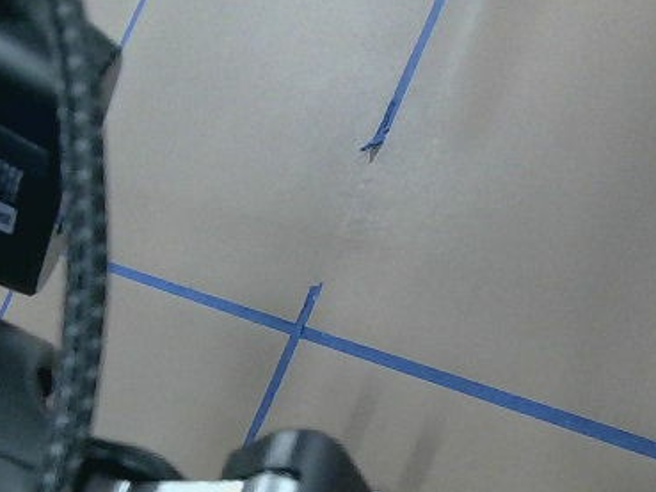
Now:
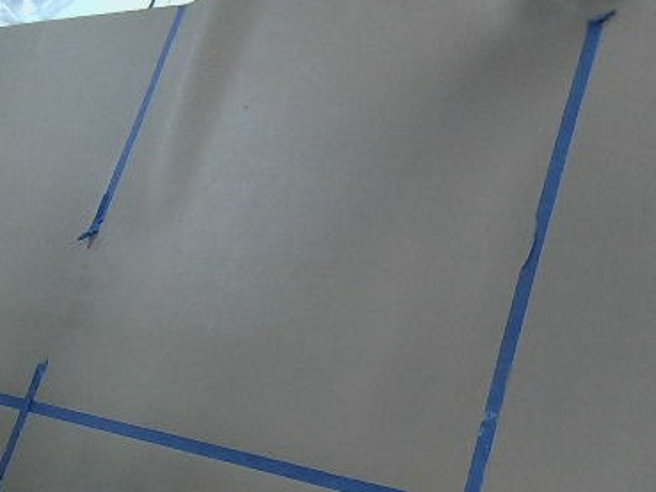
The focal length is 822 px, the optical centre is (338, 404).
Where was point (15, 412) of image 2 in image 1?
[284, 337]
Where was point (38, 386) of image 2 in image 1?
[311, 311]
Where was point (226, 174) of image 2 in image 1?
[548, 83]
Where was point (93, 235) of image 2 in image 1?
[377, 146]
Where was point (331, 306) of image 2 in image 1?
out of view
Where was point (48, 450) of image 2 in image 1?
[324, 382]
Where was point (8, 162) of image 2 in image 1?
[273, 57]
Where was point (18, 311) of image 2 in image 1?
[287, 226]
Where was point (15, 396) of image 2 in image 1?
[284, 320]
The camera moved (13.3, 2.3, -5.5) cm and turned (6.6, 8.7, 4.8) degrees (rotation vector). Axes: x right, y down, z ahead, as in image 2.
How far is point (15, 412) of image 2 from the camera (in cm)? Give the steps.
In image 1: (284, 337)
Lens distortion: small
With the camera's turn undone = (284, 337) rotated by (-6.6, -8.7, -4.8) degrees = (155, 442)
Parallax in x = 155 - 15 = 140 px
Pixels from centre = 155 - 338 = -183 px
Depth = (focal length * move right - pixels from centre * move ahead) / parallax = (822 * 13.3 - (-183) * (-5.5)) / 140 = (10932.6 - 1006.5) / 140 = 9926.1 / 140 = 70.9 cm
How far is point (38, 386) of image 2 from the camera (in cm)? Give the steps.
In image 1: (311, 311)
Lens distortion: small
With the camera's turn undone = (311, 311) rotated by (-6.6, -8.7, -4.8) degrees = (181, 413)
Parallax in x = 181 - 38 = 143 px
Pixels from centre = 181 - 338 = -157 px
Depth = (focal length * move right - pixels from centre * move ahead) / parallax = (822 * 13.3 - (-157) * (-5.5)) / 143 = (10932.6 - 863.5) / 143 = 10069.1 / 143 = 70.4 cm
